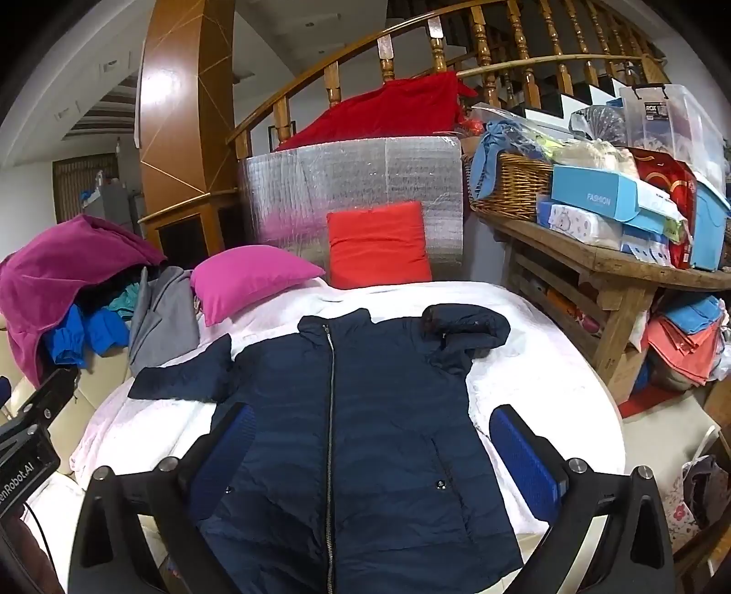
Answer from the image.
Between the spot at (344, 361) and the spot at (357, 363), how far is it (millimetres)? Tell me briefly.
Around 30 mm.
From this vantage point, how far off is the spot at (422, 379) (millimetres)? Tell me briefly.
It's 514 mm away.
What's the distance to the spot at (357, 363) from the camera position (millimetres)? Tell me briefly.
Its depth is about 582 mm.
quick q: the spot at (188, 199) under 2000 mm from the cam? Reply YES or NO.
YES
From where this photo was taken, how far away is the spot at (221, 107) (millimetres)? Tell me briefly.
I'd estimate 899 mm.
